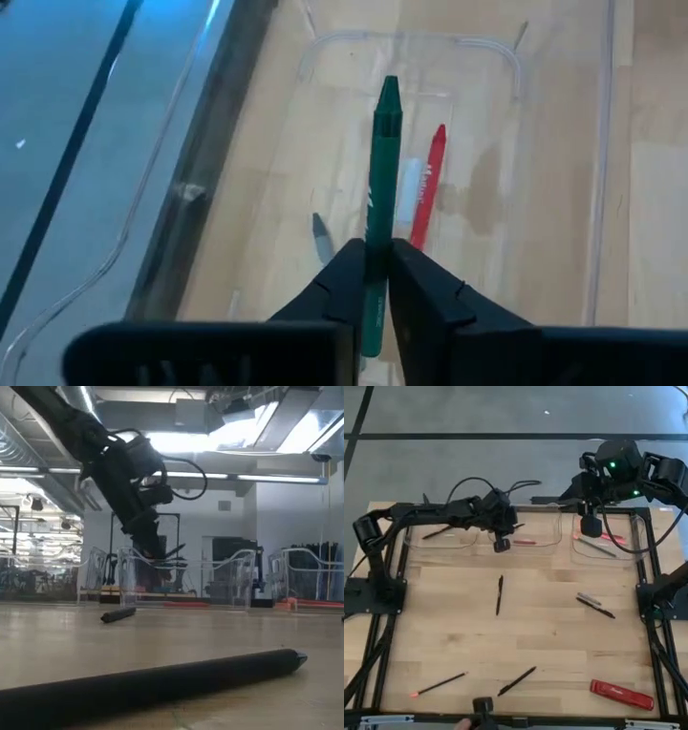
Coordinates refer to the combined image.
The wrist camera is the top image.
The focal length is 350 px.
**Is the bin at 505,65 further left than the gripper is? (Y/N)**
N

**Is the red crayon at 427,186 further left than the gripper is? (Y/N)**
N

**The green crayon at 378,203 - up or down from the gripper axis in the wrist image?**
Up.

